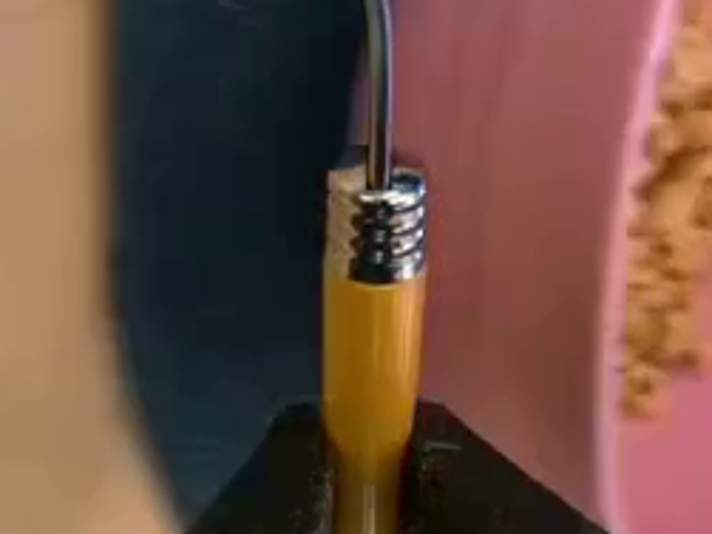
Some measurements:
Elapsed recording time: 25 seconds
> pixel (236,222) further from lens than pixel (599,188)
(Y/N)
Y
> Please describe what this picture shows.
The picture is a blurry close-up of a utensil with a yellow handle, a ridged silver collar and a thin metal shaft, held by a dark gripper in front of a dark blue object and a pink container beside tan, crumbly pieces.
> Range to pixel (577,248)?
About 10.9 centimetres
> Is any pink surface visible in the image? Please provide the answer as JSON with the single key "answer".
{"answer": "yes"}
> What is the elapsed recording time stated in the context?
25 seconds
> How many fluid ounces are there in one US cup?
One US cup contains 8 US fluid ounces.
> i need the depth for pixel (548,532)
About 7.4 centimetres
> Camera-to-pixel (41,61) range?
About 12.8 centimetres
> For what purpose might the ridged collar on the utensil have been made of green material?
The collar is silver, not green.
